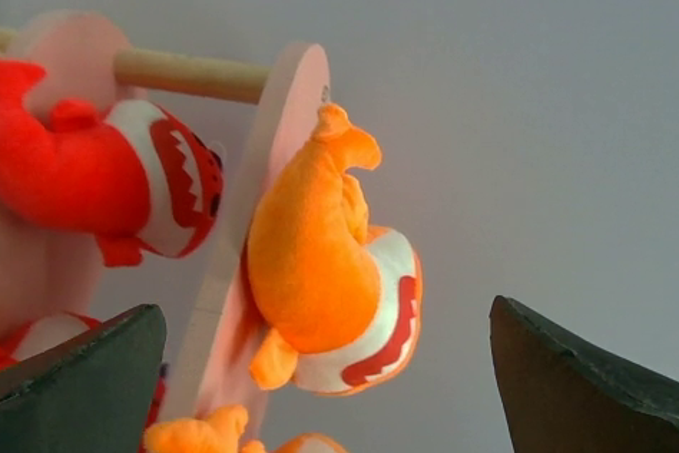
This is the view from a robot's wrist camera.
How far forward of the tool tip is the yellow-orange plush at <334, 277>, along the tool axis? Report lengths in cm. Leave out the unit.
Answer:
9
